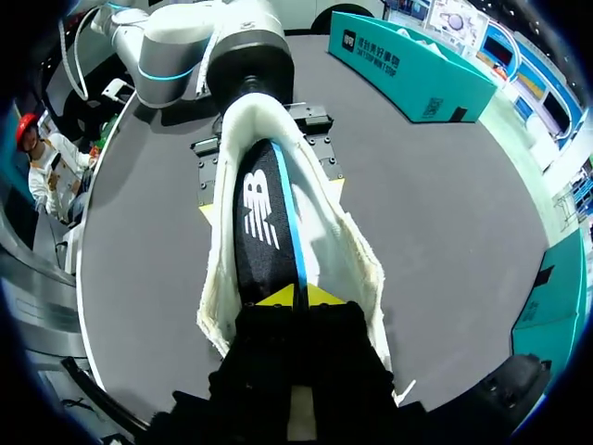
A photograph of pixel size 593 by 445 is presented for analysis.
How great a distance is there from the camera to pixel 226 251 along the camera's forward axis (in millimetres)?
101

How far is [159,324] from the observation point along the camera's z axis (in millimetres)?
144

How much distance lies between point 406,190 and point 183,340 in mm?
302

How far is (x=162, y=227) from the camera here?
0.193 meters

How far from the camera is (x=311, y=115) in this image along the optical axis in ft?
0.512

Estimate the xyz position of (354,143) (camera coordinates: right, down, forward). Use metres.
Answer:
(0.076, -0.096, 0.248)

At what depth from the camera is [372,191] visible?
21.5 cm

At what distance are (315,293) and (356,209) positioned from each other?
12.4 cm

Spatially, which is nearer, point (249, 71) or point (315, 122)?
point (249, 71)

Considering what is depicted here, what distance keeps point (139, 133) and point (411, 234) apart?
0.499 m

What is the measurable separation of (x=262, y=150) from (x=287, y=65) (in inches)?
2.68

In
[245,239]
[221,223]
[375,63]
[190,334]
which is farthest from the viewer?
[375,63]

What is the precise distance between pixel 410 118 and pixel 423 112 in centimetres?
3.0

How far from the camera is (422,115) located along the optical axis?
262mm

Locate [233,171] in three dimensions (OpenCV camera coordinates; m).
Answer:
(-0.039, -0.025, 0.111)

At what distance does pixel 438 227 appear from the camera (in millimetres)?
194

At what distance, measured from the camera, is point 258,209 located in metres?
0.123

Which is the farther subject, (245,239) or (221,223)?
(245,239)

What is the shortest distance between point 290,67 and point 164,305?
0.247 meters

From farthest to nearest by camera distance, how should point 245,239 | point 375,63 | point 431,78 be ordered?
1. point 375,63
2. point 431,78
3. point 245,239

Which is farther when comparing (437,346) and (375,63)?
(375,63)

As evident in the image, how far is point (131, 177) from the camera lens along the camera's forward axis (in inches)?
8.99

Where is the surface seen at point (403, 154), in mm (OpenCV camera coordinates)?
(150, -85, 244)
